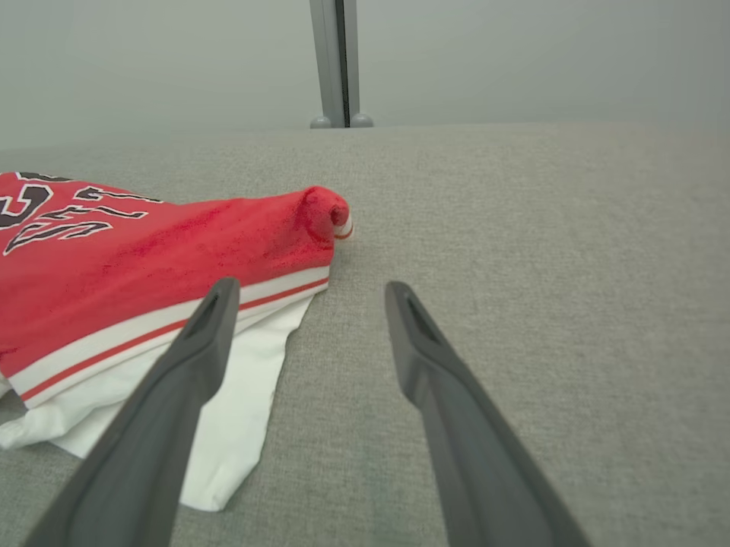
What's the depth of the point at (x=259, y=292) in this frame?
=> 181 millimetres.
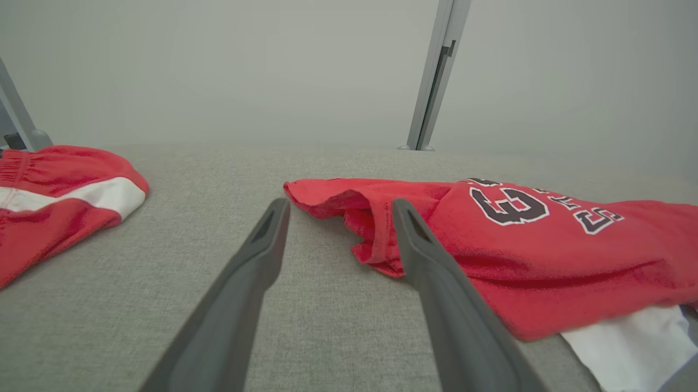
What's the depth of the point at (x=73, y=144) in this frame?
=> 678 millimetres.
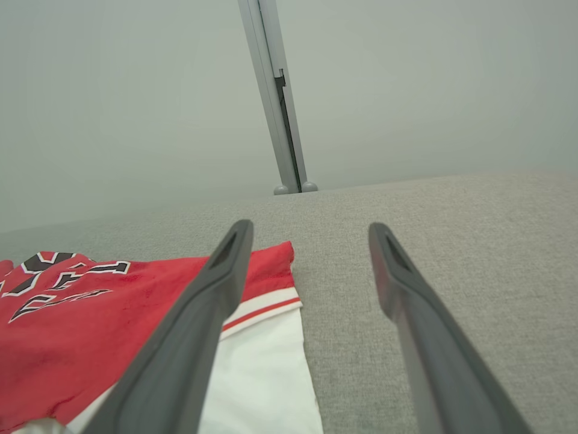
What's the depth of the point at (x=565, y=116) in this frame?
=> 526 millimetres.
